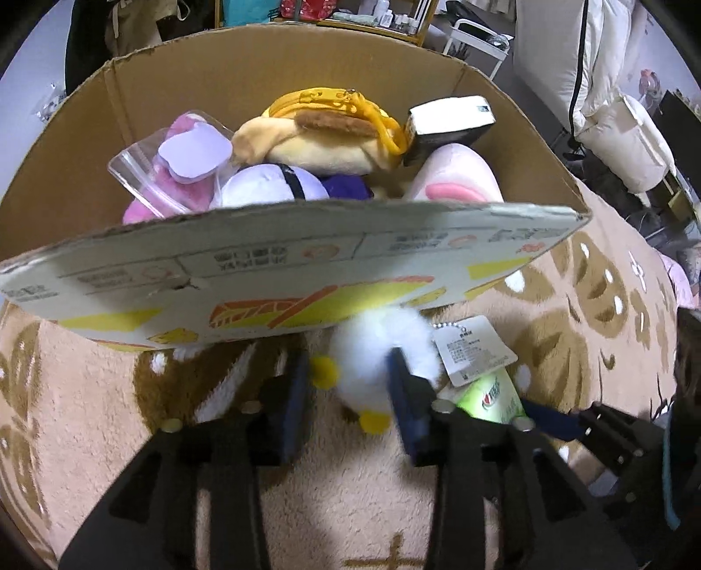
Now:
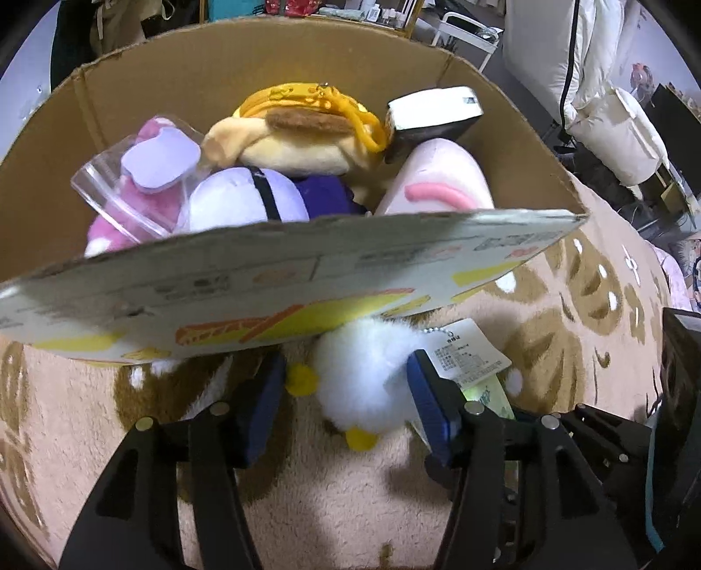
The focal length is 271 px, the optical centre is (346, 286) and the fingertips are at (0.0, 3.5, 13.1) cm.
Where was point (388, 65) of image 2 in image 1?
[407, 73]
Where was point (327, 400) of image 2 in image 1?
[345, 388]
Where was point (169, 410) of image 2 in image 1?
[190, 394]
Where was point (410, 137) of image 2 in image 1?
[429, 142]
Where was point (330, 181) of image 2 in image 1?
[353, 180]
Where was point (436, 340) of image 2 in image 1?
[449, 334]
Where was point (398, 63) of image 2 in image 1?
[417, 72]
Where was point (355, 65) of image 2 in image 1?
[376, 72]
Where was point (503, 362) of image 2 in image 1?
[510, 358]
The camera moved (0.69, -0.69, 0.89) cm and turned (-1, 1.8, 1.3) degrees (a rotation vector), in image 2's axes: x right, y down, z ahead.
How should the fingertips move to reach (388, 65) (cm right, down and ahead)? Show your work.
Match in image 1: (407, 73)
Lens distortion: too large to triangulate
Depth ≈ 13.0 cm
Right of the camera ≈ 2.7 cm
Down from the camera ≈ -14.2 cm
Offset = (right, down, depth) - fingertips = (2.7, -14.2, 13.0) - (0.0, 3.5, 13.1) = (2.7, -17.7, -0.1) cm
Is that point where the fingertips would close? no
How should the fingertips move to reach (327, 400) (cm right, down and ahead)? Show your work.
Match in image 1: (345, 388)
Lens distortion: too large to triangulate
Depth ≈ 12.3 cm
Right of the camera ≈ -1.0 cm
Down from the camera ≈ 5.5 cm
Offset = (right, down, depth) - fingertips = (-1.0, 5.5, 12.3) - (0.0, 3.5, 13.1) = (-1.0, 2.0, -0.8) cm
Is that point where the fingertips would close? maybe
